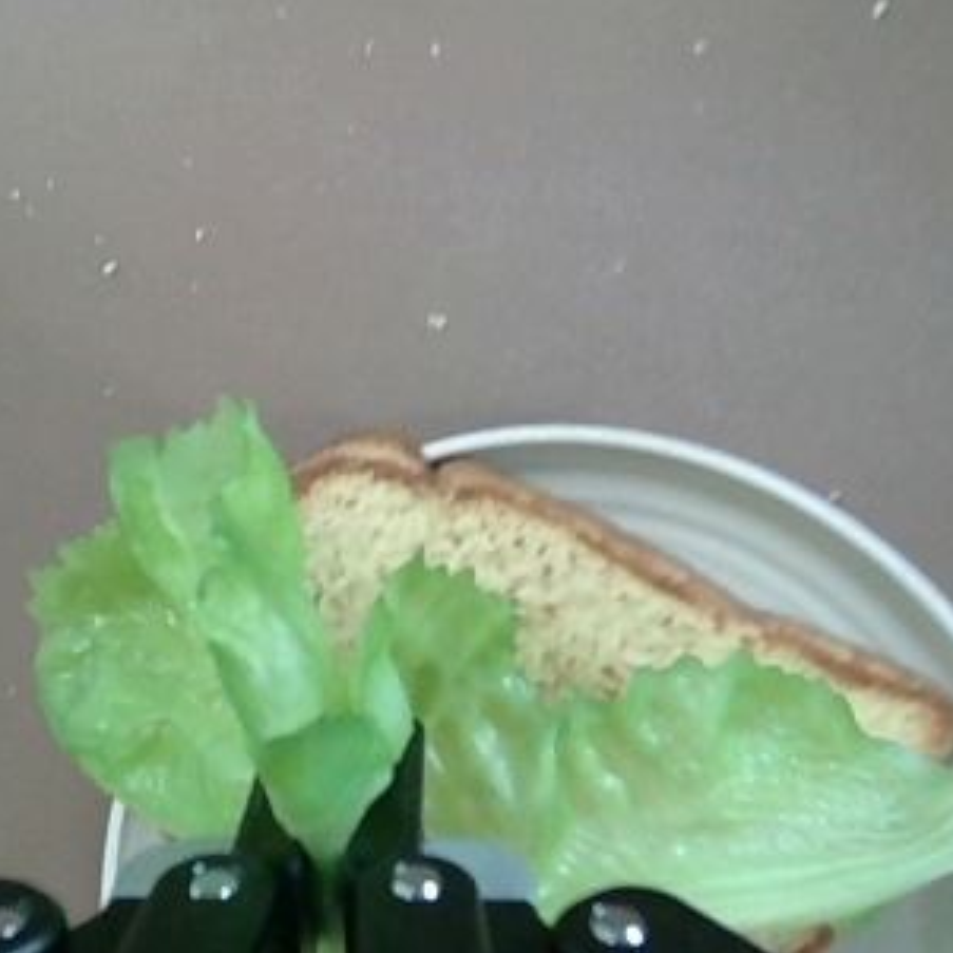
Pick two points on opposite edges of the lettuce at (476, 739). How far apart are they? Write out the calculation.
Actual size ≈ 11.1 cm
Edges: (63, 550), (857, 914)
Apparent size = √((857 - 63)² + (914 - 550)²) = 873 px
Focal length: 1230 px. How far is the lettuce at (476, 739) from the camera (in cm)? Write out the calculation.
Distance from the camera = focal length · actual size / apparent size = 1230 · 11.1 / 873 = 15.6 cm
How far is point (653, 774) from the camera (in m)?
0.153
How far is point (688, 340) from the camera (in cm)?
27.4
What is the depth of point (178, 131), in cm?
32.6
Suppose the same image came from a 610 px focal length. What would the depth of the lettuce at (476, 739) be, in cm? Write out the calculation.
Distance from the camera = focal length · actual size / apparent size = 610 · 11.1 / 873 = 7.8 cm
